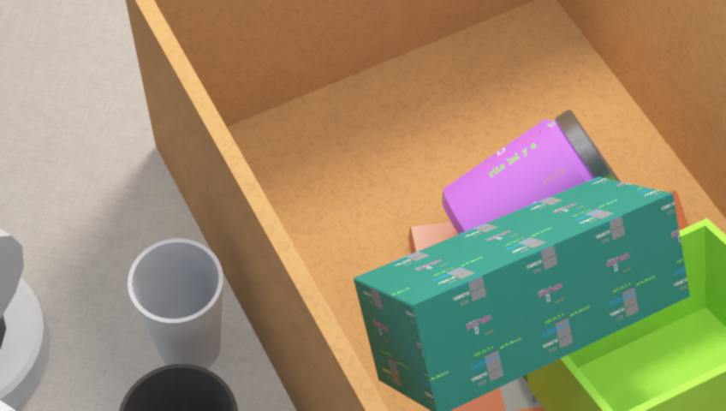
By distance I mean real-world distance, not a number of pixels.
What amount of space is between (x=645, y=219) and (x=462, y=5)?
0.386 m

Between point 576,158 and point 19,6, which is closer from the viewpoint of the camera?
point 576,158

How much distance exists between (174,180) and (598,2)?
0.394 m

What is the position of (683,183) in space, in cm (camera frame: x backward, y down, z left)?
(-106.3, -1.8, -26.9)

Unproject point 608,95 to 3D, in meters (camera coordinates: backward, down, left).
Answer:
(-1.107, -0.096, -0.214)

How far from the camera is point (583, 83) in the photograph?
111.3cm

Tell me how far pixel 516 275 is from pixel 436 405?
0.292ft

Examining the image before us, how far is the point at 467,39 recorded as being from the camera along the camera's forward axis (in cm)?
113.5

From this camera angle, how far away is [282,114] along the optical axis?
3.570 ft

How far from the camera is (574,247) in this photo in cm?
75.8

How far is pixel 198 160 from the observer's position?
0.901m

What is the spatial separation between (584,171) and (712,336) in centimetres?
15.1

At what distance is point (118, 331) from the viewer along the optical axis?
3.225ft

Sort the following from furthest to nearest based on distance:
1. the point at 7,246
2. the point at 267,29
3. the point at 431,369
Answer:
the point at 267,29, the point at 7,246, the point at 431,369

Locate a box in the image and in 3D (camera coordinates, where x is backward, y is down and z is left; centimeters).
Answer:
(521,291), at (-74.5, 5.1, -9.3)

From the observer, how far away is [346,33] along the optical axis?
105.6cm

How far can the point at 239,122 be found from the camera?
1.082 m

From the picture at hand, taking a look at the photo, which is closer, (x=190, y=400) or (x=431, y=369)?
(x=431, y=369)
